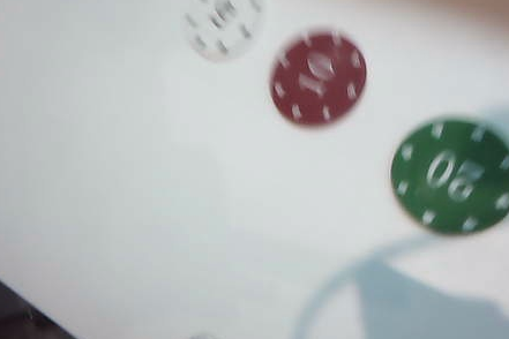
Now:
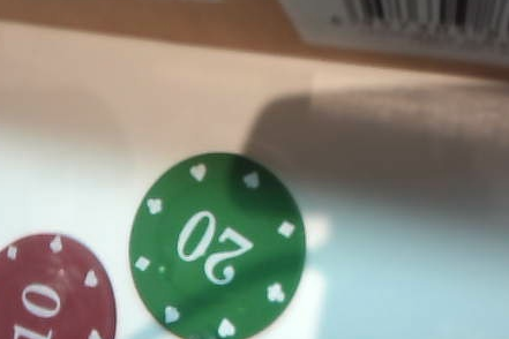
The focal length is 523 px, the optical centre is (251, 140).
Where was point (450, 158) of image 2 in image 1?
out of view
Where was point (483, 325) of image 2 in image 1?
out of view
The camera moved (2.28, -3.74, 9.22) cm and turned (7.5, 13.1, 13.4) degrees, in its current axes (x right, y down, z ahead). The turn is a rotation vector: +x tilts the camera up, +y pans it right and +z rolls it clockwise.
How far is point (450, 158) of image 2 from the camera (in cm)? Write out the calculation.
Match in image 1: out of view, so can't triangulate
Depth ≈ 9.8 cm
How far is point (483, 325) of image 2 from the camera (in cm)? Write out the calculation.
Match in image 1: out of view, so can't triangulate
Depth ≈ 9.2 cm
